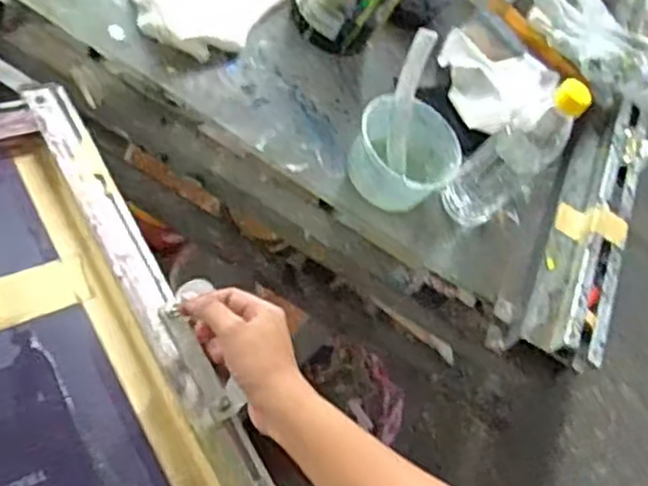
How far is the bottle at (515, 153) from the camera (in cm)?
78.8
